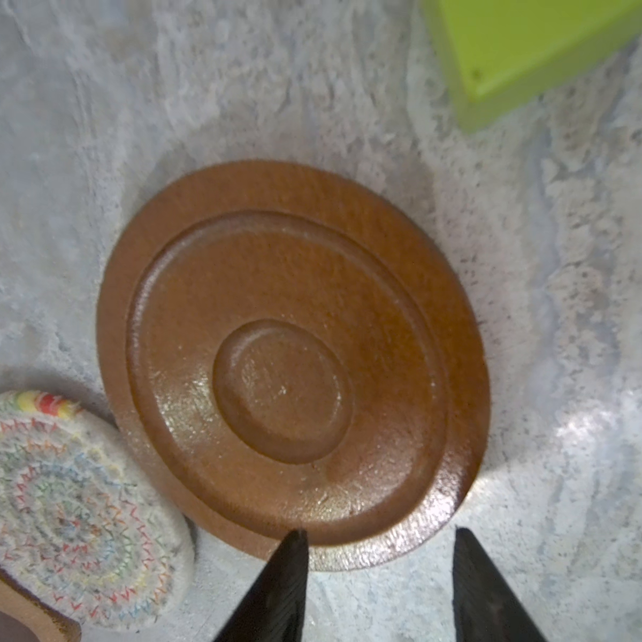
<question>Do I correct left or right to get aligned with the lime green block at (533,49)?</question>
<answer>Right.</answer>
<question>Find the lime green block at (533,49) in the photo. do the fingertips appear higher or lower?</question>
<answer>Lower.</answer>
